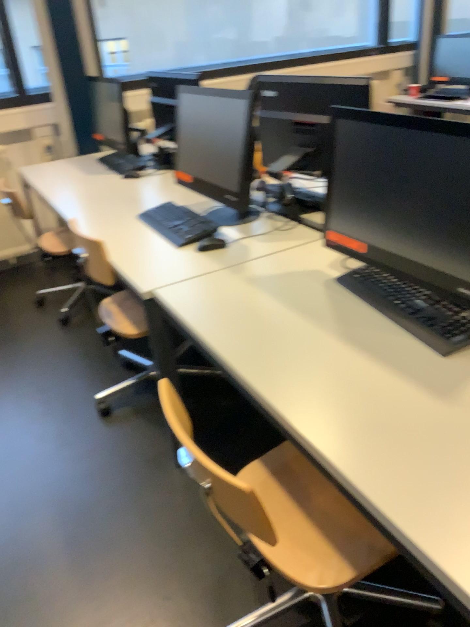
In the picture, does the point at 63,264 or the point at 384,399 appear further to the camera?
the point at 63,264

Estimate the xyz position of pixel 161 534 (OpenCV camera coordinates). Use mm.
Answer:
(-230, 722, 1667)

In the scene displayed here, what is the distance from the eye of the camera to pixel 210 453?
6.00 feet

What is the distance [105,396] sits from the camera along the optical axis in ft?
7.45

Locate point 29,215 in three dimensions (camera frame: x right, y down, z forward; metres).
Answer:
(-1.44, -0.64, 3.68)

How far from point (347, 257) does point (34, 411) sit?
1508 millimetres

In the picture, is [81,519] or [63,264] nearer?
[81,519]

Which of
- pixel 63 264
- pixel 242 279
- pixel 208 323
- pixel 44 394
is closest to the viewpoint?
pixel 208 323

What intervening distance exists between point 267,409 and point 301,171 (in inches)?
51.3

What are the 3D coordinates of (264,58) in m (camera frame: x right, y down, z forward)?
(0.25, -2.05, 4.34)

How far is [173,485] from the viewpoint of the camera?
183 cm

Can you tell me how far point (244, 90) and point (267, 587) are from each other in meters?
1.57

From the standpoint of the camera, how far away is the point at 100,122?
3.52 m

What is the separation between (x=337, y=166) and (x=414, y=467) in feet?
2.84

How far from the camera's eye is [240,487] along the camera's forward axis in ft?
2.83

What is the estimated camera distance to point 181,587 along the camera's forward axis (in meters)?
1.50

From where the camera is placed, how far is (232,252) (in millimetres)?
1778

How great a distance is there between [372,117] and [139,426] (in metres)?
1.47

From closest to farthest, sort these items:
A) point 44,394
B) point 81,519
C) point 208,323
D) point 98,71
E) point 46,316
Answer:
point 208,323
point 81,519
point 44,394
point 46,316
point 98,71

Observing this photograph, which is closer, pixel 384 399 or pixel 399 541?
pixel 399 541

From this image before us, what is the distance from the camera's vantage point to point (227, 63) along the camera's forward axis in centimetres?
421

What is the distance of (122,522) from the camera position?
1723 millimetres

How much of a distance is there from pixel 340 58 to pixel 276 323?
12.9 ft
